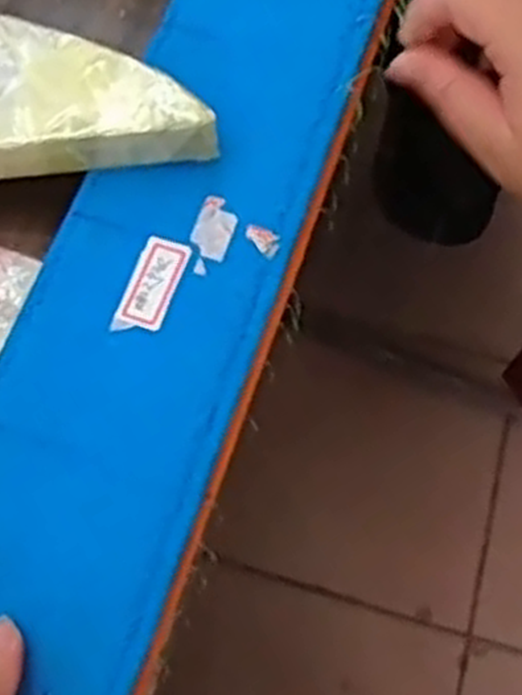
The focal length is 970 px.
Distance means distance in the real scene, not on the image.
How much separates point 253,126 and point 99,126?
0.06 metres

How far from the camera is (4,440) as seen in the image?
12.16 inches

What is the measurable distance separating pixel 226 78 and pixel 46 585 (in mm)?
198

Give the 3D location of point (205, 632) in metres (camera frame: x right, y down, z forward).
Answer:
(-0.064, 0.321, 1.094)

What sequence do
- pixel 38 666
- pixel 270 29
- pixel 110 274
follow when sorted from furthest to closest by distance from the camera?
pixel 270 29, pixel 110 274, pixel 38 666

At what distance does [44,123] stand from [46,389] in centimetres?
9.5

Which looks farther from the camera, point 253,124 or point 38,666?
point 253,124

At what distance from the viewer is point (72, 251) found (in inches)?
13.32

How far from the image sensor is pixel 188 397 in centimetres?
31.7

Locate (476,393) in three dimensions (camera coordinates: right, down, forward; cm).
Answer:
(23.7, 5.1, 110.8)

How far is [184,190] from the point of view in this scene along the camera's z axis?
1.141 feet

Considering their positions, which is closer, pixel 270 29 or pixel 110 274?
pixel 110 274

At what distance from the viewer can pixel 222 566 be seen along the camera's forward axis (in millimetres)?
1061

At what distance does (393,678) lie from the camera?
40.02 inches

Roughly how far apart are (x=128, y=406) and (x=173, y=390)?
0.02m

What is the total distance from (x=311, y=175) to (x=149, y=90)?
0.214 ft

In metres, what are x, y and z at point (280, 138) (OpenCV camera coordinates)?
(0.007, -0.077, 0.359)

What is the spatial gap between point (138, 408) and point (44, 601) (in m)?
0.07

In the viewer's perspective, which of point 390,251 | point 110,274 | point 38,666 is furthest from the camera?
point 390,251

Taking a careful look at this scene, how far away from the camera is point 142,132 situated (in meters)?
0.34

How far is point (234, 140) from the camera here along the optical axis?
1.167 ft

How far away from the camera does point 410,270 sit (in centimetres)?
105.1
